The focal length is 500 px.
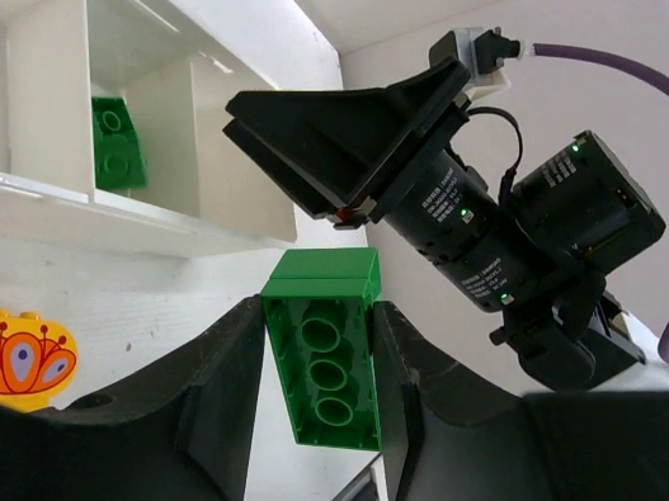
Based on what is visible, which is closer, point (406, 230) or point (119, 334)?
point (406, 230)

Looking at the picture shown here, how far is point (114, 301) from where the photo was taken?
0.334 meters

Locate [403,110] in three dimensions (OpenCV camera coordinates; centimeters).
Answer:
(3.6, -7.3, 25.9)

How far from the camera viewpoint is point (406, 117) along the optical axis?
260mm

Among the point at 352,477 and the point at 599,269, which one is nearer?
the point at 599,269

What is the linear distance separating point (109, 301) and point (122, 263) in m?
0.030

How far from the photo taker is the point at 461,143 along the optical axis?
0.863 m

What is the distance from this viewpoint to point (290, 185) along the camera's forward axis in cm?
32.3

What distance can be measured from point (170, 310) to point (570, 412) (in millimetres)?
377

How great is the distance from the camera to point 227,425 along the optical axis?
3.82 inches

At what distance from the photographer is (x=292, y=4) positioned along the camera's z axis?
747 mm

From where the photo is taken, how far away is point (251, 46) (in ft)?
1.943

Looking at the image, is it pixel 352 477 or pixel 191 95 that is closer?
pixel 191 95

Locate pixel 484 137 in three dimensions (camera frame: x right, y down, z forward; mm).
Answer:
(258, -194, 850)

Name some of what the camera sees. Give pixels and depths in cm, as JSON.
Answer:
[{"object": "tray", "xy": [51, 84], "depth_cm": 26.7}]

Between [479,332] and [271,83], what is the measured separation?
1.926 ft

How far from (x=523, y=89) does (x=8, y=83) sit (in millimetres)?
771

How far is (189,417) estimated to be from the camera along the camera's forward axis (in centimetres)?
7.2
